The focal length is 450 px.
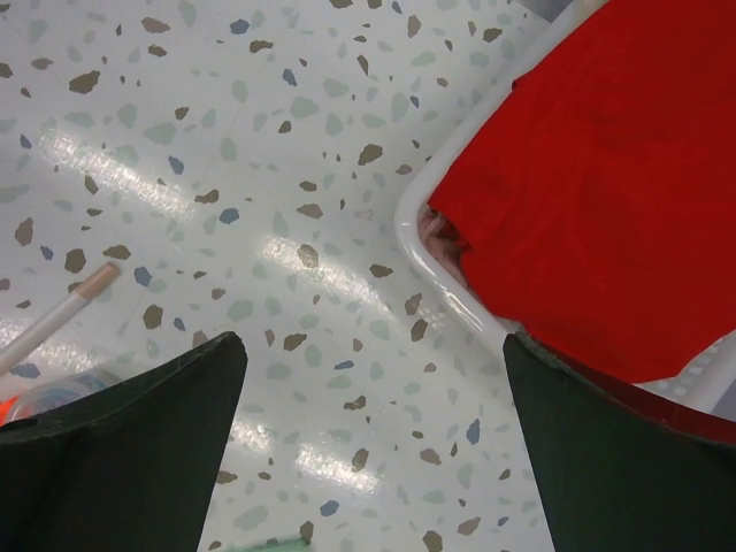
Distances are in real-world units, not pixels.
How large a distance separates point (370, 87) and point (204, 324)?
0.798ft

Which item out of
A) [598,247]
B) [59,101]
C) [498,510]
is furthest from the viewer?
[498,510]

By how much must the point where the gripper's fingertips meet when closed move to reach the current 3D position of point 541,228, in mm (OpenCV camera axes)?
(118, -57, 172)

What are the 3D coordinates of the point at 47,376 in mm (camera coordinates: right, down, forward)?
(-248, 71, 337)

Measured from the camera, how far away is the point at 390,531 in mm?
382

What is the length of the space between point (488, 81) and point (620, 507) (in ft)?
1.326

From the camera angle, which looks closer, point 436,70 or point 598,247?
point 598,247

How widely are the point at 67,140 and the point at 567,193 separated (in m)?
0.376

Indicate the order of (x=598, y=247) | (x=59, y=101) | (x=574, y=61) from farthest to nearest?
(x=59, y=101) > (x=598, y=247) > (x=574, y=61)

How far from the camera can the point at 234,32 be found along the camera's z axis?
36.9 cm

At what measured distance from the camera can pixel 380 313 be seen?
386 mm

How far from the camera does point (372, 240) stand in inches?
15.20

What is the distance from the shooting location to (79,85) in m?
0.346

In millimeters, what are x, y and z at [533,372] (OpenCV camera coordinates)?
(42, 24, 122)

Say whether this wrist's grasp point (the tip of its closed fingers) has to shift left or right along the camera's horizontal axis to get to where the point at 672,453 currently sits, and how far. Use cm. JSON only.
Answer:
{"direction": "right", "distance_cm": 4.3}

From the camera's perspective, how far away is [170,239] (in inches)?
14.01

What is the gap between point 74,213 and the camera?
343mm

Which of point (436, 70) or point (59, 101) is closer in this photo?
point (59, 101)

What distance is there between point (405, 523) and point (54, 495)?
0.374 metres

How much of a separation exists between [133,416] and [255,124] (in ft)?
1.089

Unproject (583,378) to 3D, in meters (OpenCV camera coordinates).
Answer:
(0.045, 0.021, 0.098)

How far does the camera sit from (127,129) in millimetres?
352

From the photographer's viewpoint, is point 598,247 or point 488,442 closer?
point 598,247

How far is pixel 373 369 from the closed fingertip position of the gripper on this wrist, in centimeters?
24.0

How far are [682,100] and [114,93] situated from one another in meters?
0.409

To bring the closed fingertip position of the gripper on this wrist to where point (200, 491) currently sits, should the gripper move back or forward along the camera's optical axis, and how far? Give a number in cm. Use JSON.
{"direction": "back", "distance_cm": 3.7}

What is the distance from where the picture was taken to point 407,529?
385 millimetres
